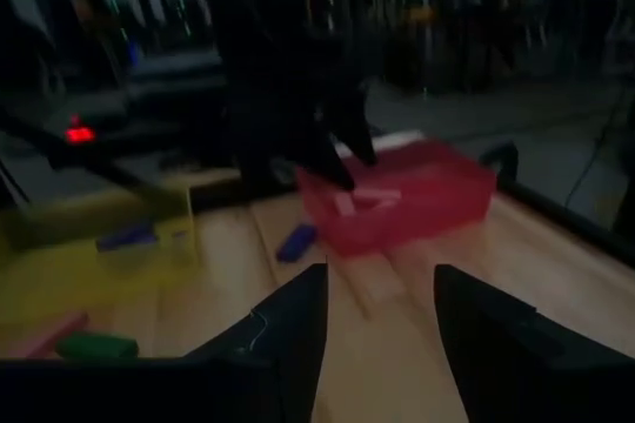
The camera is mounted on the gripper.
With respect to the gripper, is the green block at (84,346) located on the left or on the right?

From what I can see, left.

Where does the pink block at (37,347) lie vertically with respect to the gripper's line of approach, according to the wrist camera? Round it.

20 cm down.

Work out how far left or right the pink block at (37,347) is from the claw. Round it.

Roughly 32 cm left for the pink block at (37,347).

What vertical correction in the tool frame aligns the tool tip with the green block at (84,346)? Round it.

Approximately 20 cm down.

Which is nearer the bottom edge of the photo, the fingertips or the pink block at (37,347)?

The pink block at (37,347) is nearer the bottom of the photo than the fingertips.

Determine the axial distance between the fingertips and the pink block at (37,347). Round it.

About 21 cm, forward only.

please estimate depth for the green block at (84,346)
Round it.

37 cm or so.

